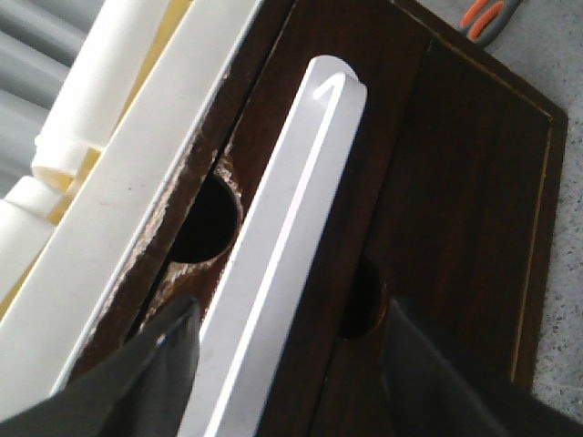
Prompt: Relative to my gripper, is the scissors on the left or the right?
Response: My answer: right.

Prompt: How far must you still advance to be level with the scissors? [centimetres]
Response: Estimated 37.5 centimetres.

